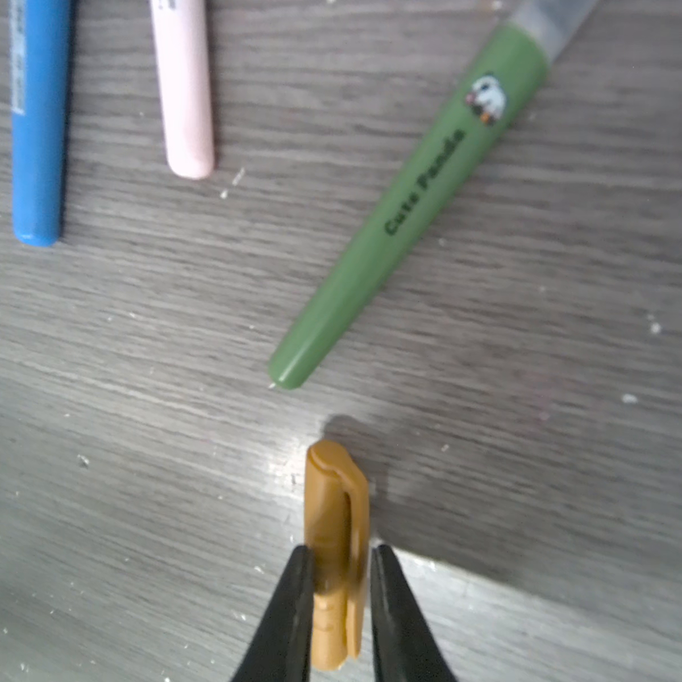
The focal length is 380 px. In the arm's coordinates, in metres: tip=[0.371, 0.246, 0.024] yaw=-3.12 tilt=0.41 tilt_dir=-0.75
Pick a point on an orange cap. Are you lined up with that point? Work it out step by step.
Orange cap: pixel (337, 489)
Going straight down, the gripper lands at: (352, 562)
Error right in the image ≈ -0.004 m
Error up in the image ≈ 0.019 m
Image right, in the arm's axes = (cos(yaw), sin(yaw)) = (cos(-3.12), sin(-3.12)) = (-1.000, -0.022)
Image up, in the arm's axes = (-sin(yaw), cos(yaw)) = (0.022, -1.000)
Move = error right · image right + error up · image up = -0.004 · (-1.000, -0.022) + 0.019 · (0.022, -1.000) = (0.004, -0.019) m
New position = tip + move = (0.371, 0.246) + (0.004, -0.019) = (0.375, 0.227) m
Distance to move = √(0.004² + (-0.019)²) = 0.019 m
Lined up (within 0.02 m)? 0.019 < 0.02, so yes
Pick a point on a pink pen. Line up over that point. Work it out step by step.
Pink pen: pixel (174, 74)
Going straight down, the gripper lands at: (352, 562)
Error right in the image ≈ -0.042 m
Error up in the image ≈ 0.107 m
Image right, in the arm's axes = (cos(yaw), sin(yaw)) = (cos(-3.12), sin(-3.12)) = (-1.000, -0.022)
Image up, in the arm's axes = (-sin(yaw), cos(yaw)) = (0.022, -1.000)
Move = error right · image right + error up · image up = -0.042 · (-1.000, -0.022) + 0.107 · (0.022, -1.000) = (0.044, -0.106) m
New position = tip + move = (0.371, 0.246) + (0.044, -0.106) = (0.415, 0.140) m
Distance to move = √(0.044² + (-0.106)²) = 0.115 m
Lined up before the move (within 0.02 m)? 0.115 ≥ 0.02, so no
